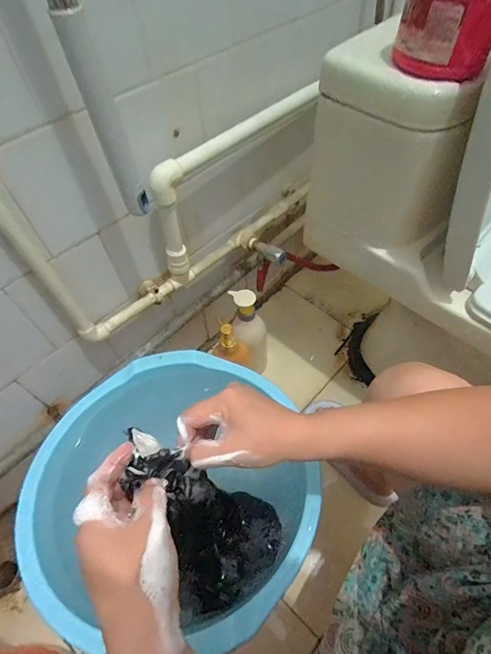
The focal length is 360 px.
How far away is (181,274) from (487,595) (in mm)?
625

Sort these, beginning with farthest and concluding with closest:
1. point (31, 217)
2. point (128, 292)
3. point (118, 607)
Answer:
point (128, 292)
point (31, 217)
point (118, 607)

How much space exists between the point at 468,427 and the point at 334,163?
0.426m

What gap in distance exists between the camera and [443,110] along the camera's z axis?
0.412 metres

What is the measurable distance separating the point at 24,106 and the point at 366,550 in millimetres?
679

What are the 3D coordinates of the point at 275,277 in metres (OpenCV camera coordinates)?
(0.094, -0.140, 1.095)

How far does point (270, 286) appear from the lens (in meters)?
1.118

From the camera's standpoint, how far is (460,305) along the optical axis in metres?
0.519

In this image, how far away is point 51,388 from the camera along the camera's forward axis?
667 millimetres

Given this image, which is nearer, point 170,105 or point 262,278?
point 170,105

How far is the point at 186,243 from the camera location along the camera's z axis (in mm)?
716

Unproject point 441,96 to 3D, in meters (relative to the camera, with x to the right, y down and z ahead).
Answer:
(0.218, -0.251, 0.408)

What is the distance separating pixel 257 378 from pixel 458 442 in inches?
11.27

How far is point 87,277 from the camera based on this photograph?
2.005 feet

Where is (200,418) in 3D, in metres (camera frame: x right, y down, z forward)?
(-0.037, 0.080, 0.308)

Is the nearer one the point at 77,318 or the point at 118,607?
the point at 118,607

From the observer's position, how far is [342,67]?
17.62 inches

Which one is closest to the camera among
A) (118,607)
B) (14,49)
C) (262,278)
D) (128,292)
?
(118,607)

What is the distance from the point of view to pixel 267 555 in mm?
418

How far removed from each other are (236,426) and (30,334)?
1.428 ft

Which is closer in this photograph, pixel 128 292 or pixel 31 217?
pixel 31 217

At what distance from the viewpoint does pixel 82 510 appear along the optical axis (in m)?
0.256

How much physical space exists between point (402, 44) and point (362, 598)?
662 mm
